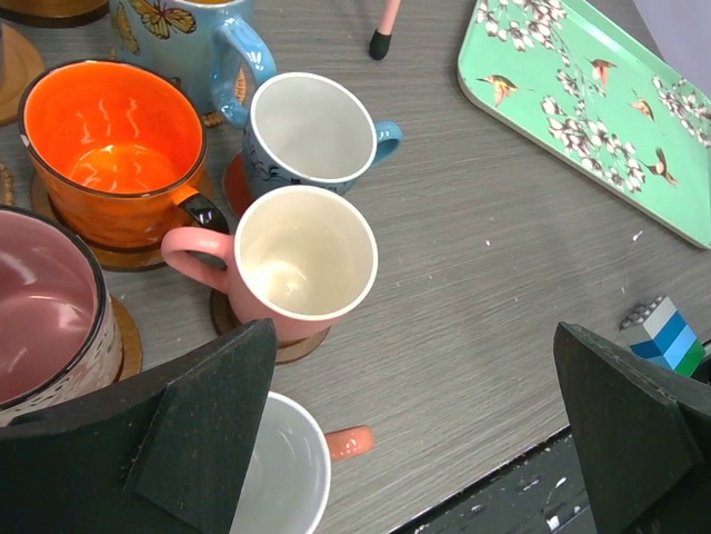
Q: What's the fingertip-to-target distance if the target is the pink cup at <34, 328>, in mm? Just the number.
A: 253
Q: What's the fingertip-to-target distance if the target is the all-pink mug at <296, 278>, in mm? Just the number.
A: 195
